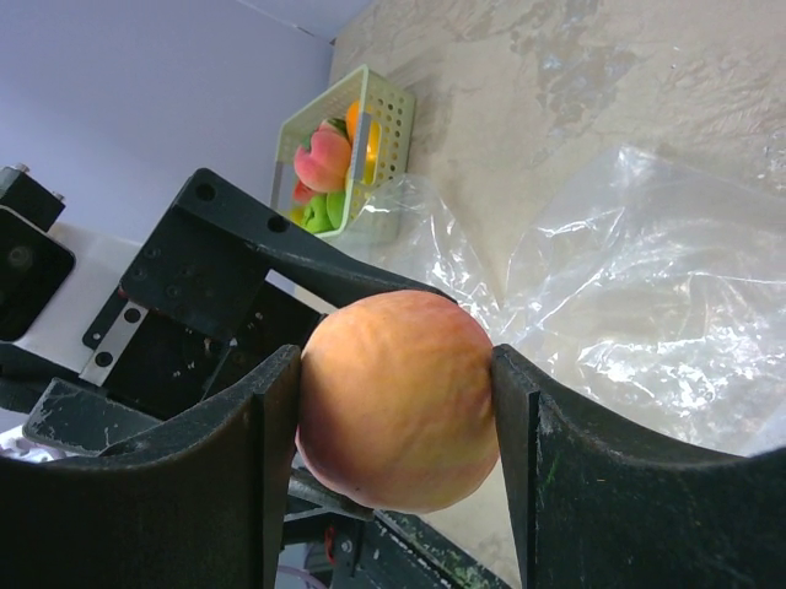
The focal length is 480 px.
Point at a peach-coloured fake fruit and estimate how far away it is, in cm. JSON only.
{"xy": [397, 432], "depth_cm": 12.7}
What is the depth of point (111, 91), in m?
0.73
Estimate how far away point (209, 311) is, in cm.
19.7
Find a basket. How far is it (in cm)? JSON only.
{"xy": [386, 104], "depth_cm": 58.8}
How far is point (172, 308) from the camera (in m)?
0.19
